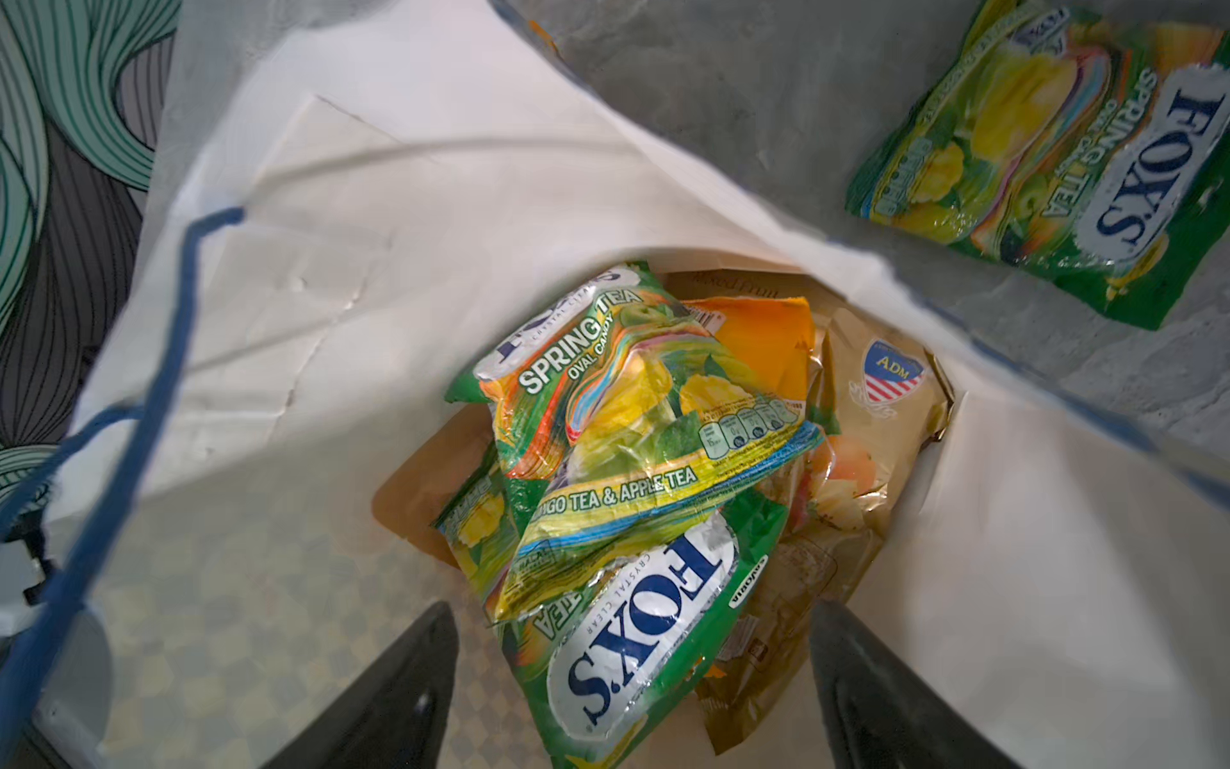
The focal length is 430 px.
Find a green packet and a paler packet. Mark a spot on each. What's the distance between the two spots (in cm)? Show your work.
Green packet: pixel (1057, 161), depth ≈ 23.4 cm
Paler packet: pixel (630, 412), depth ≈ 16.6 cm
Difference across the image ≈ 26.1 cm
Depth difference = 23.4 − 16.6 = 6.8 cm
Straight-line distance = √(difference across the image² + depth difference²) = √(26.1² + 6.8²) = 27.0 cm
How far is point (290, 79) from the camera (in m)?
0.090
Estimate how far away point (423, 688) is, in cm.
8.0
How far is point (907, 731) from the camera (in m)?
0.062
